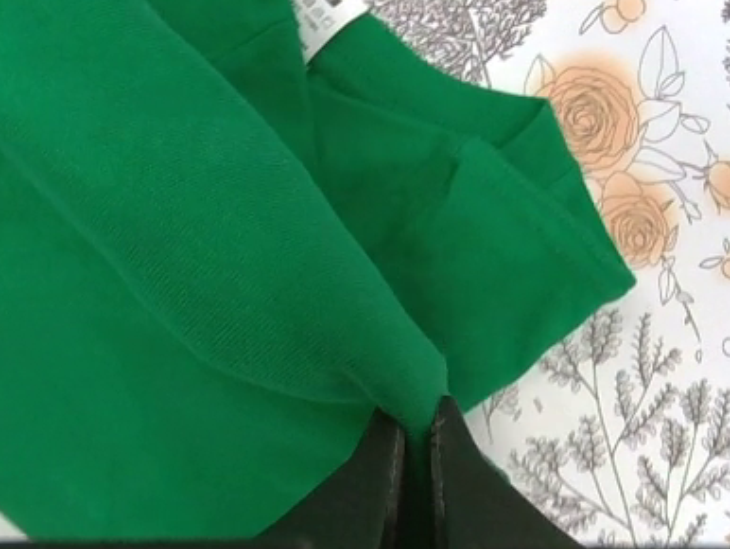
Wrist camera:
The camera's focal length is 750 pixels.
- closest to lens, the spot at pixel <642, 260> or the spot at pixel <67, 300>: The spot at pixel <67, 300>
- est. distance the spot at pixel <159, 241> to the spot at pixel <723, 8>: 0.22 meters
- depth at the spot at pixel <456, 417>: 0.13 meters
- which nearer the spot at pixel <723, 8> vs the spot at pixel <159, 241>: The spot at pixel <159, 241>
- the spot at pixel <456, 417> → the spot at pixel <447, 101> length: 0.15 meters
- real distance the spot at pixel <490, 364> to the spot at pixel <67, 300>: 0.12 meters
